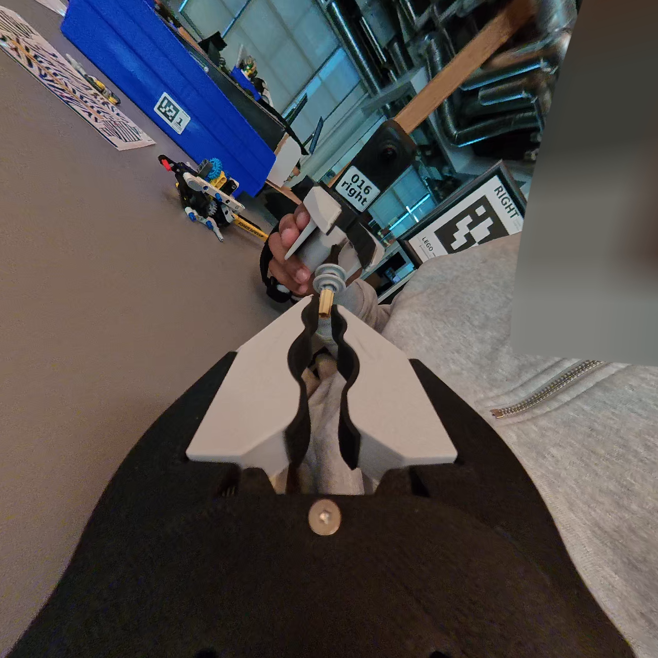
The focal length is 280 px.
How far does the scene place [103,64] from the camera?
0.366 meters

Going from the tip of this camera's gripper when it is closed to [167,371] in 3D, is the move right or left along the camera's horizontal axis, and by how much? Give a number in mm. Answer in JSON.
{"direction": "left", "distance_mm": 93}

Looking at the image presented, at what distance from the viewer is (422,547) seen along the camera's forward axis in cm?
4.7

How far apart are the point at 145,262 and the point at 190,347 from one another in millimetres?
76

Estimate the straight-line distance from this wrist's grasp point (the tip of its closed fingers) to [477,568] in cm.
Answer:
12.3

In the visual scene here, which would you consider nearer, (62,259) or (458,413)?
(458,413)

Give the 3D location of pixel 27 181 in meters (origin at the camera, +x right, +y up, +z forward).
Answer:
(-0.181, 0.089, 0.166)

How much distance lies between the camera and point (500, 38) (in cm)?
223.3

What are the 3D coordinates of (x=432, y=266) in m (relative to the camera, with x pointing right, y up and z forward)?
(0.128, 0.078, 0.343)

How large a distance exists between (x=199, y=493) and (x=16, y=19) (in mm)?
491

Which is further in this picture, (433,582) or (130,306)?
(130,306)

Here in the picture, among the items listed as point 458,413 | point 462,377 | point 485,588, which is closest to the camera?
point 485,588

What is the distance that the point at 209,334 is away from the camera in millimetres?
210

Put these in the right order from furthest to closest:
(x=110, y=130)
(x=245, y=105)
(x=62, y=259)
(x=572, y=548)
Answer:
(x=245, y=105) > (x=110, y=130) > (x=62, y=259) > (x=572, y=548)

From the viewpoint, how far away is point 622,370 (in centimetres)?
16.9

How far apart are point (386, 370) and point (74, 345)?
144 millimetres

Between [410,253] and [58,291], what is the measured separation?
780mm

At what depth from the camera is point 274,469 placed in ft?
0.227

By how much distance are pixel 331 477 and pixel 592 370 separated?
7.08 inches

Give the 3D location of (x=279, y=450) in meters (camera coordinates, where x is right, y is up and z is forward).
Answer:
(-0.012, -0.030, 0.067)

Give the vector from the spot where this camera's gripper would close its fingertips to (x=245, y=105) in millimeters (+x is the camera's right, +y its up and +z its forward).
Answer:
(-133, 343, 288)

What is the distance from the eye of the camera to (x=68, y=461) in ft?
0.335

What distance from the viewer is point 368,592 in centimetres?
4.2

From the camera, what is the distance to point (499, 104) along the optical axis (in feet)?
9.048

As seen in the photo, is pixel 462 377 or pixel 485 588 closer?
pixel 485 588

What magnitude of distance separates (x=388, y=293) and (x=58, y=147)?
778 mm

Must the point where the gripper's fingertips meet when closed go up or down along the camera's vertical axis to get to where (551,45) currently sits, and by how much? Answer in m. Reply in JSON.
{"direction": "up", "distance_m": 1.828}
